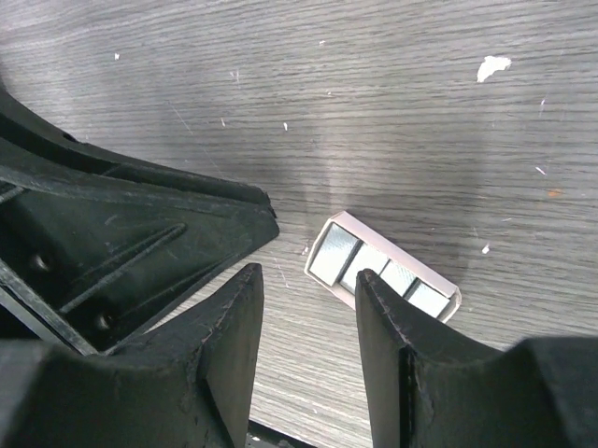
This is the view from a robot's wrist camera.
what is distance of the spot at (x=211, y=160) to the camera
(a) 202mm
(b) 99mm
(a) 202mm
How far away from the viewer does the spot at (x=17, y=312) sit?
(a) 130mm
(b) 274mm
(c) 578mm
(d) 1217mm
(a) 130mm
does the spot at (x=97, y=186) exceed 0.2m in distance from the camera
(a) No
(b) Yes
(a) No
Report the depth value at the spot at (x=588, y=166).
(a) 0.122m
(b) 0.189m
(a) 0.122m
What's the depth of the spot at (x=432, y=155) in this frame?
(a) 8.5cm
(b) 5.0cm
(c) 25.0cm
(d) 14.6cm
(d) 14.6cm
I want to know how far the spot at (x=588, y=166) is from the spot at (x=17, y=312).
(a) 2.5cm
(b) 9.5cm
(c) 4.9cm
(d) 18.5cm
(d) 18.5cm
